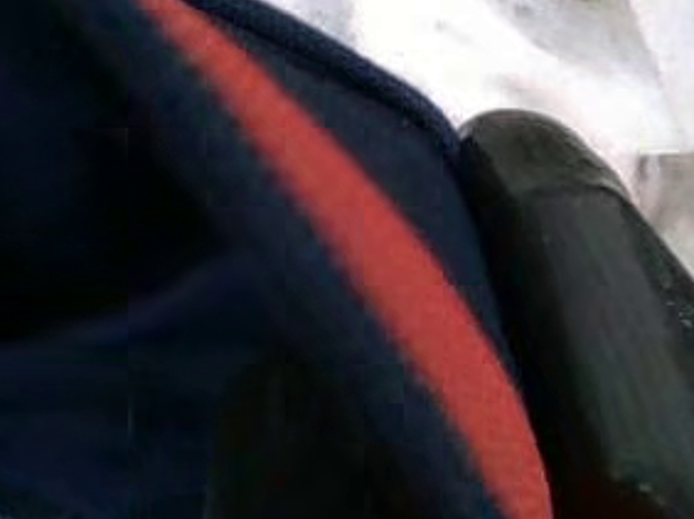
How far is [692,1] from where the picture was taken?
1037 millimetres

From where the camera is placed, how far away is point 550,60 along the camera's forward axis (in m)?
0.973

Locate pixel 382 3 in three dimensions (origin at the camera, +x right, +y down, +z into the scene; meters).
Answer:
(0.036, -0.253, 0.961)

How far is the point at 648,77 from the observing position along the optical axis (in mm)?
987

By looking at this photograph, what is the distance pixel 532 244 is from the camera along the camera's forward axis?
0.229 feet

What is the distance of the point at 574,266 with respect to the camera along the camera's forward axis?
6.7 centimetres

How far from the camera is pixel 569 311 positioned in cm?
6.5

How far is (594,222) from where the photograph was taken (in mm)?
71

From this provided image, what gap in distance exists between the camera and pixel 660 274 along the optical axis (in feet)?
0.226

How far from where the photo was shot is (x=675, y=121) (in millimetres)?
972

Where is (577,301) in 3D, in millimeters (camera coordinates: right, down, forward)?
(15, 3, 65)
